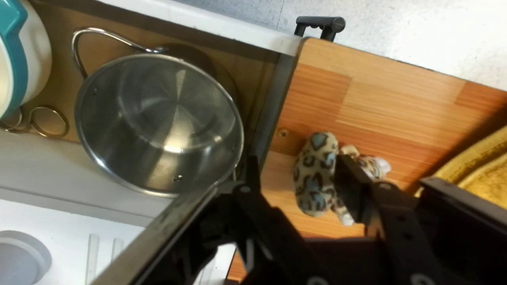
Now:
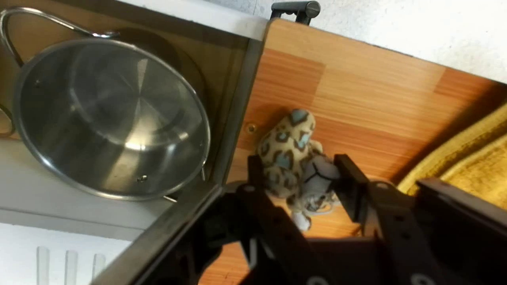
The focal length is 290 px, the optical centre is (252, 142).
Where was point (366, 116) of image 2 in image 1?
[389, 125]
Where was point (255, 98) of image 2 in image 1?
[287, 107]
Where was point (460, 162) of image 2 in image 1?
[479, 169]
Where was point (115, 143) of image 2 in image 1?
[155, 146]
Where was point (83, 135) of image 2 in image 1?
[128, 138]
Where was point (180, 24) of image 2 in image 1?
[217, 39]
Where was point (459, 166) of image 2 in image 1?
[479, 172]
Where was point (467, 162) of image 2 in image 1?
[486, 168]
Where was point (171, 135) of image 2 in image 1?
[206, 138]
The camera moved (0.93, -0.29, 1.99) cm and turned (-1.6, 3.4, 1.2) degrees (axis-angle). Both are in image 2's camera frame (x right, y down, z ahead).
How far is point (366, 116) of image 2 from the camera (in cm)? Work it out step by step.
Match in image 1: (389, 125)
Lens distortion: small
Corrected for the turn = (389, 125) rotated by (1.6, -3.4, -1.2) degrees = (368, 115)
Shift in x = 368 - 366 = 2 px, too small to triangulate
Depth by eye ≈ 17.3 cm
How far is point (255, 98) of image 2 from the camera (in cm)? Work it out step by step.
Match in image 1: (287, 107)
Lens distortion: small
Corrected for the turn = (287, 107) rotated by (1.6, -3.4, -1.2) degrees = (269, 98)
Shift in x = 269 - 255 = 14 px
Pixels from centre = 269 - 252 = 17 px
Depth = (focal length × move right - pixels from centre × move ahead) / shift = (290 × 0.93 - 17 × 1.99) / 14 = (269.7 - 33.83) / 14 = 235.87 / 14 = 16.8 cm
